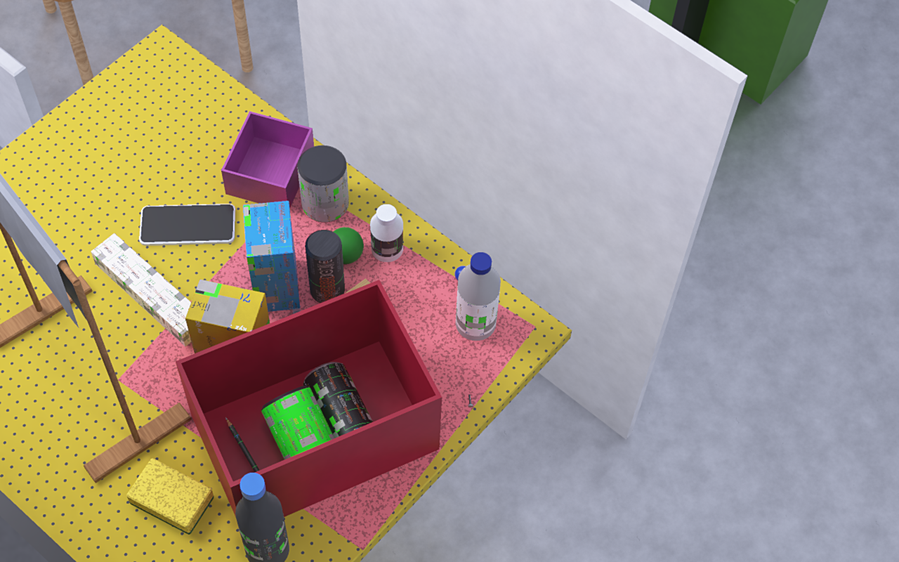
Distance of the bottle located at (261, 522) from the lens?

~1.83 m

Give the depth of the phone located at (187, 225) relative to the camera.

~2.23 m

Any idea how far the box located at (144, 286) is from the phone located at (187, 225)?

~0.14 m

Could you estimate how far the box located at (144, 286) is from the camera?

~2.14 m

